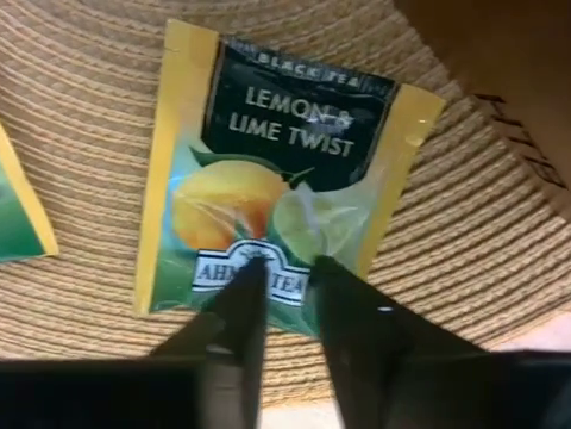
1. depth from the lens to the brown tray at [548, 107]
Somewhere near 0.073 meters.
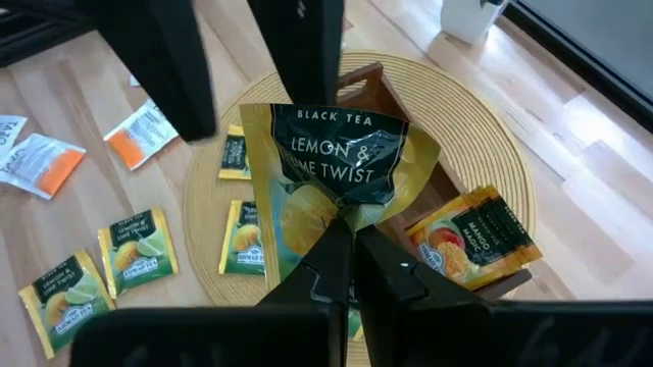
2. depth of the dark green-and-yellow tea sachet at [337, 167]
Somewhere near 0.102 meters.
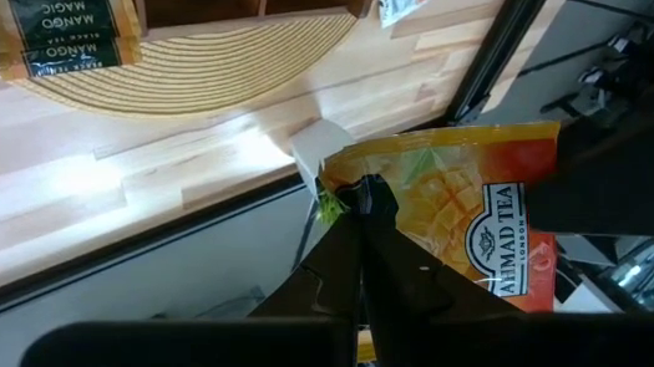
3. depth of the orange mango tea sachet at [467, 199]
Somewhere near 0.112 meters.
